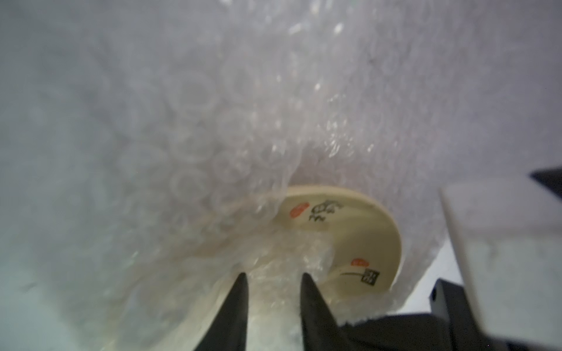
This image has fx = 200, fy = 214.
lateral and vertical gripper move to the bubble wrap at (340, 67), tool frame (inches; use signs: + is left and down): [-0.9, -3.5]
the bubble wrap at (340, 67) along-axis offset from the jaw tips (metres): 0.020
